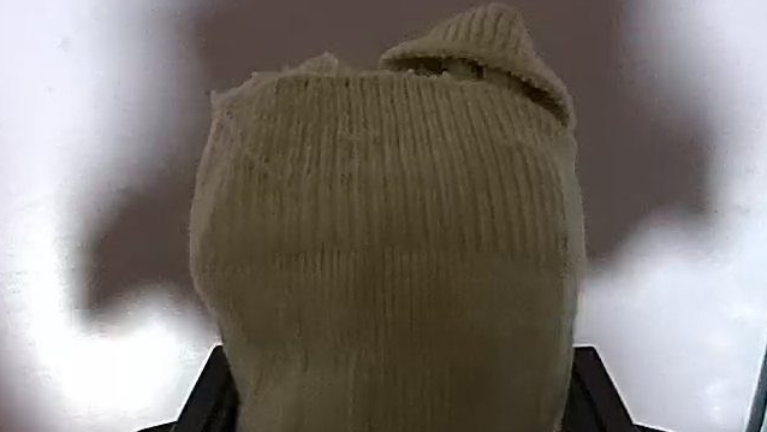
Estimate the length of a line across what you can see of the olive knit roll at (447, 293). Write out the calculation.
Real size ≈ 5.5 cm
Endpoints: (210, 315), (579, 281)
Size in pixels = √((579 - 210)² + (315 - 281)²) = 371 px
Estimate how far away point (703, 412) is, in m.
0.182
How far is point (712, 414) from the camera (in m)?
0.183
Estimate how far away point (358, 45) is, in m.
0.153
